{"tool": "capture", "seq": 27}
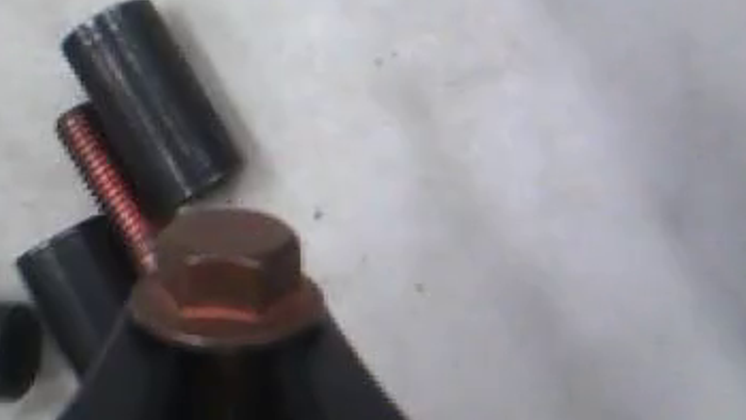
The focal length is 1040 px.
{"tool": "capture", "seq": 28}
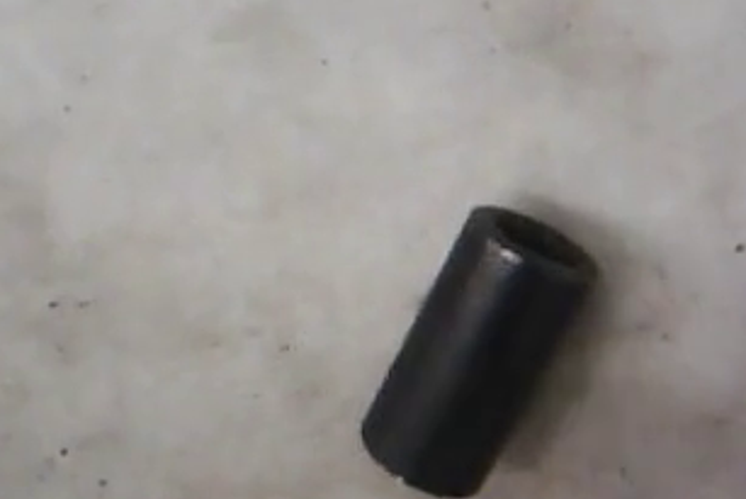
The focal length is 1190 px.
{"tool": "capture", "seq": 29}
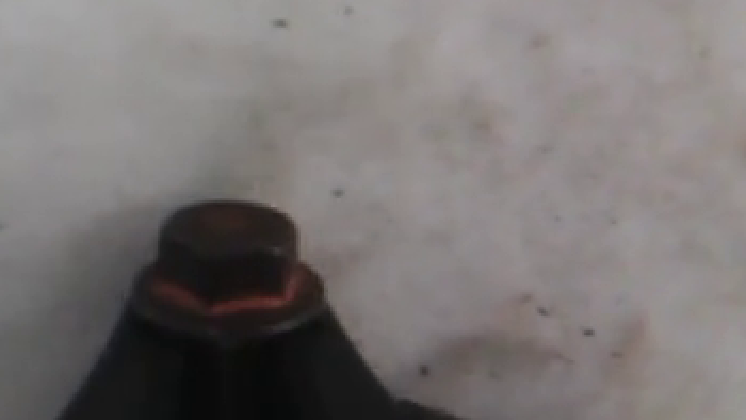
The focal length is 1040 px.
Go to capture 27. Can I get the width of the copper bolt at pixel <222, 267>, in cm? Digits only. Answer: 1.8
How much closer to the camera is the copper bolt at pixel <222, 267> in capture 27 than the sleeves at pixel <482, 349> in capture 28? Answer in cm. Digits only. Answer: 4.0
